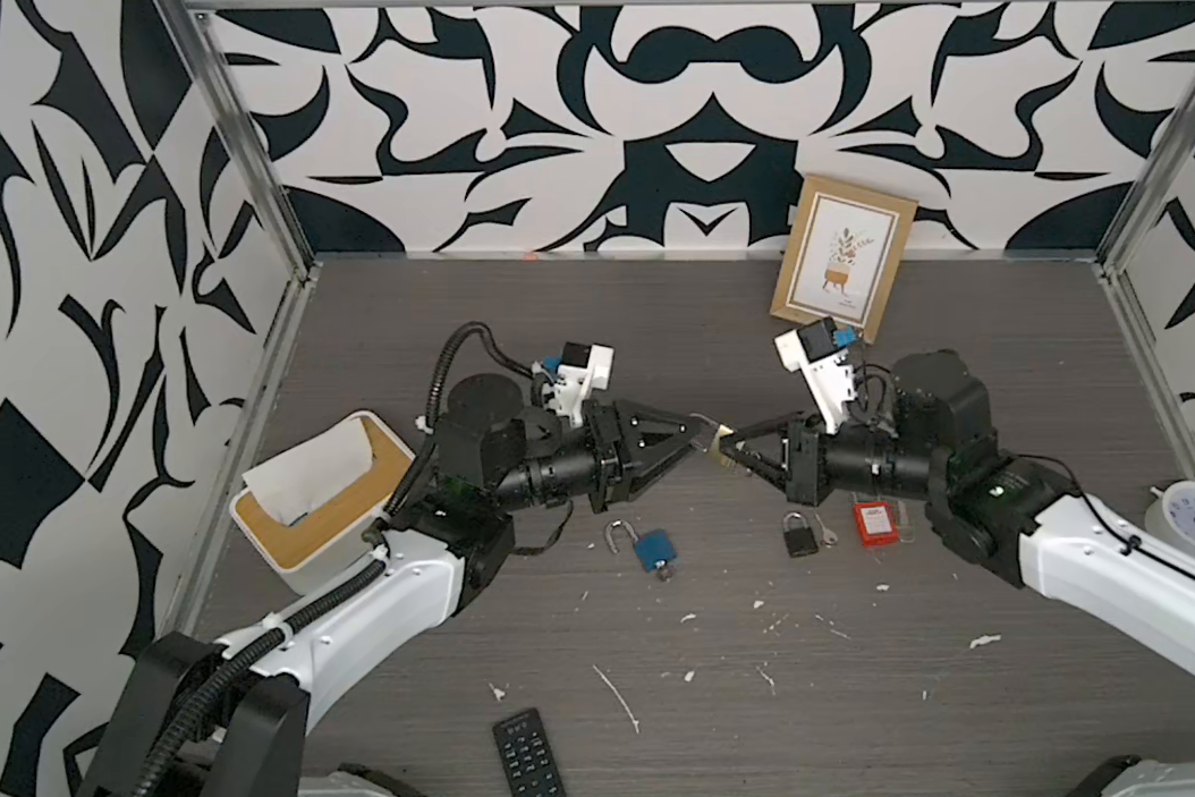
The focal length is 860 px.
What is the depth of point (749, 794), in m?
0.798
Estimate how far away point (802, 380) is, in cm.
70.7
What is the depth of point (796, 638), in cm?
89.7
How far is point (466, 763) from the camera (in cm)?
80.9
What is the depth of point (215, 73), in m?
1.022
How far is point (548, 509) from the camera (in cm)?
71.5
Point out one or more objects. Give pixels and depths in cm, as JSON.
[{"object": "red padlock", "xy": [875, 523], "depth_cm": 96.1}, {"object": "black padlock", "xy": [799, 537], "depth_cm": 96.3}, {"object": "blue padlock", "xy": [655, 550], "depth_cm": 95.2}]
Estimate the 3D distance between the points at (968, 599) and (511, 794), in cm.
50.3
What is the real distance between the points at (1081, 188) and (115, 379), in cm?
121.4
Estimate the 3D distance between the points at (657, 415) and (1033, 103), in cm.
70.5
